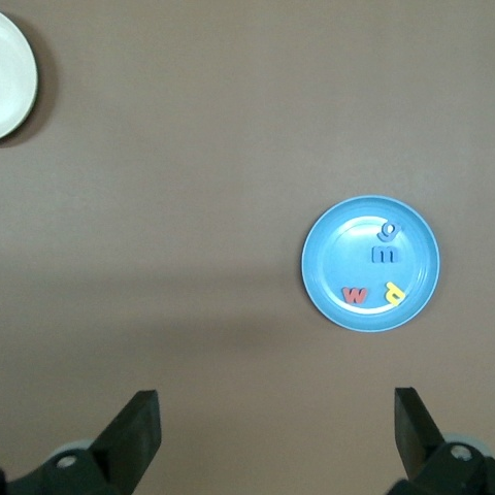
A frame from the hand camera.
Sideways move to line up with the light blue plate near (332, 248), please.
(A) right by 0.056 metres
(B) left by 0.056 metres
(A)
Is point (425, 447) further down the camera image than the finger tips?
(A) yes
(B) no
(A)
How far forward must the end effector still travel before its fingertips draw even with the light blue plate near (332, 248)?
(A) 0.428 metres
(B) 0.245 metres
(A)
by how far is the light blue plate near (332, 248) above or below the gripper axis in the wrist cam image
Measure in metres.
up by 0.012 metres
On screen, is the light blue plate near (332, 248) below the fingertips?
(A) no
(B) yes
(A)
